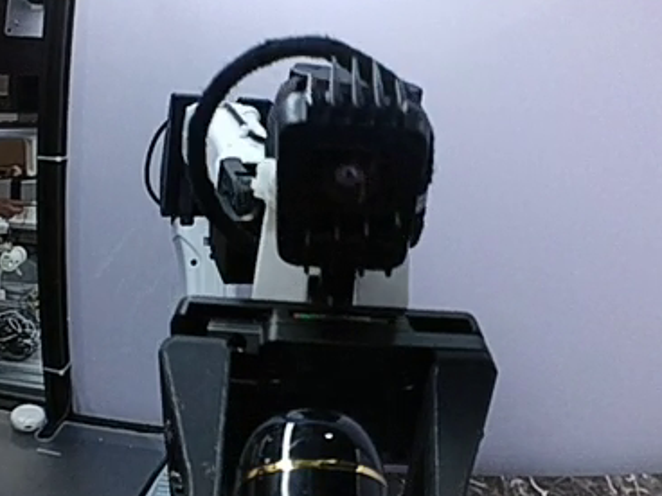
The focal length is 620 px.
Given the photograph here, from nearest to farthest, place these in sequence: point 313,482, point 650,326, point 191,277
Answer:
point 313,482 < point 191,277 < point 650,326

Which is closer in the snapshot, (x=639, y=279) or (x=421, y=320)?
(x=421, y=320)

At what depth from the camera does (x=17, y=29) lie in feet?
2.487

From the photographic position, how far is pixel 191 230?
21.50 inches

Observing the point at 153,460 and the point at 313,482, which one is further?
the point at 153,460

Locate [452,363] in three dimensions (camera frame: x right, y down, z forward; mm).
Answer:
(35, 34, 175)

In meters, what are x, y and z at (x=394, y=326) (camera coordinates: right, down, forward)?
(0.020, 0.025, 0.194)

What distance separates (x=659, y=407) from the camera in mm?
808

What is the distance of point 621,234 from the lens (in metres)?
0.748

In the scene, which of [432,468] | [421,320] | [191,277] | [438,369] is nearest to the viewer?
[432,468]

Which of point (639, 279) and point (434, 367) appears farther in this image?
point (639, 279)

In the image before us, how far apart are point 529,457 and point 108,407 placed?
23.54 inches

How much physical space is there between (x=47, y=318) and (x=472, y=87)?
0.608 meters

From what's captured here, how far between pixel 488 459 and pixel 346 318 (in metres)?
0.713

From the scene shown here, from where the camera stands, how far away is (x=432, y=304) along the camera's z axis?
0.764 metres

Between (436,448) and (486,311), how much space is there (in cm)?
64.0

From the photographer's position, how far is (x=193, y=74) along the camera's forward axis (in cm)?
69.3

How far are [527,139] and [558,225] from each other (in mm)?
116

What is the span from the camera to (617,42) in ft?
2.264

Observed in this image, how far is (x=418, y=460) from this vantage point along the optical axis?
0.155m

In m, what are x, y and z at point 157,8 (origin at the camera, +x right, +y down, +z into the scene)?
(-0.203, -0.285, 0.672)

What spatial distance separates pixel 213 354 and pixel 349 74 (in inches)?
3.35

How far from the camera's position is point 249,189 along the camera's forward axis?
315 mm
